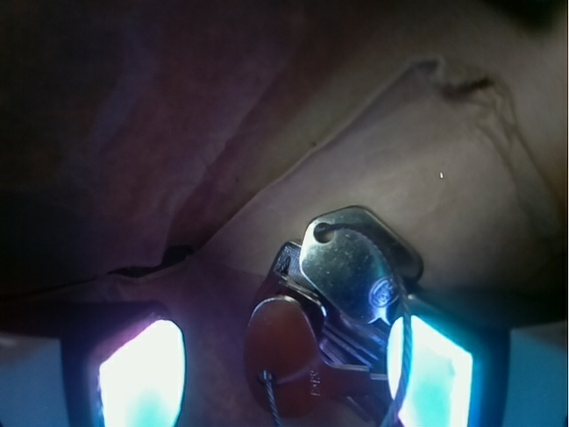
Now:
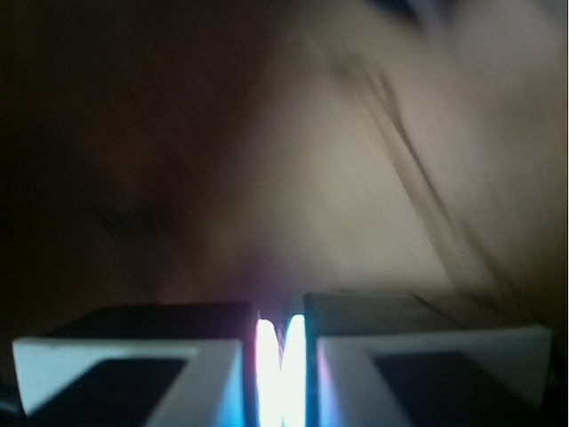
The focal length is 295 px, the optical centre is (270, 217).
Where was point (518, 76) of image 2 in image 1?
out of view
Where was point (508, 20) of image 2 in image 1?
out of view
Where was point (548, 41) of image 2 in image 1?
out of view
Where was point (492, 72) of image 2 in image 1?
out of view
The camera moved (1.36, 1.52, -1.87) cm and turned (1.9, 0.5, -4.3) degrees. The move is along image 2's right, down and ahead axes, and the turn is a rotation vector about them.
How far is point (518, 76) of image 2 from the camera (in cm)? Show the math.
Same point in image 1: out of view, so can't triangulate
Estimated depth ≈ 6.5 cm
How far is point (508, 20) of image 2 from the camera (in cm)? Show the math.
Same point in image 1: out of view, so can't triangulate
Estimated depth ≈ 6.6 cm
